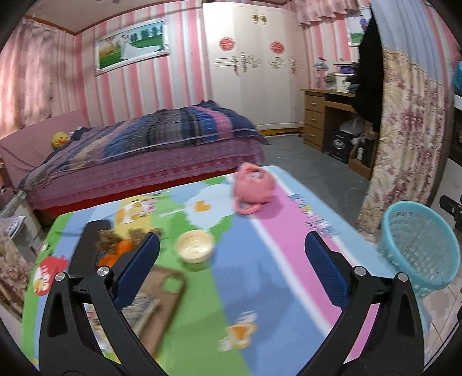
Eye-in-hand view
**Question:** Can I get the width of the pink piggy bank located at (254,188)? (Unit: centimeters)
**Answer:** 7.9 cm

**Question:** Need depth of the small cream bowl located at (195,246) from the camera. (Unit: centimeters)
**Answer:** 26.9 cm

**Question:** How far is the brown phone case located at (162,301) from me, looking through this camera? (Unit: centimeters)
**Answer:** 19.0 cm

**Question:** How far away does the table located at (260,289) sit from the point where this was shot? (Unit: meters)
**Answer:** 0.205 m

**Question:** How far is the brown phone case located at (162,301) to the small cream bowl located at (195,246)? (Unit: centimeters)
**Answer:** 10.5 cm

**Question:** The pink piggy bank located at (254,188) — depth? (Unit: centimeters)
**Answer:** 33.1 cm

